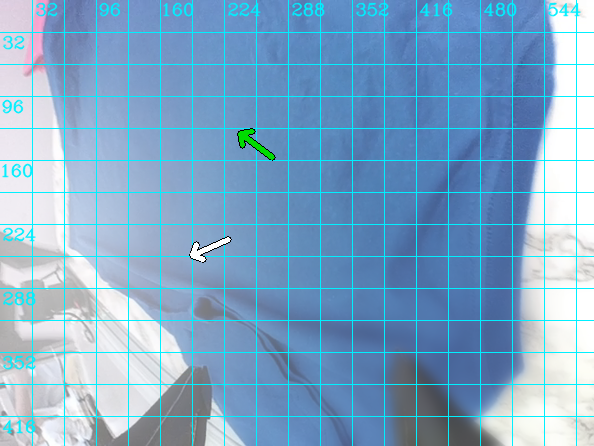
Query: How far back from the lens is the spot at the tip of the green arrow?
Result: 19.8 cm
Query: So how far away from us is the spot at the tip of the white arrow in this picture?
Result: 25.0 cm
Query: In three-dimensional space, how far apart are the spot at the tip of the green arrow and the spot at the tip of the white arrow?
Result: 10.9 cm
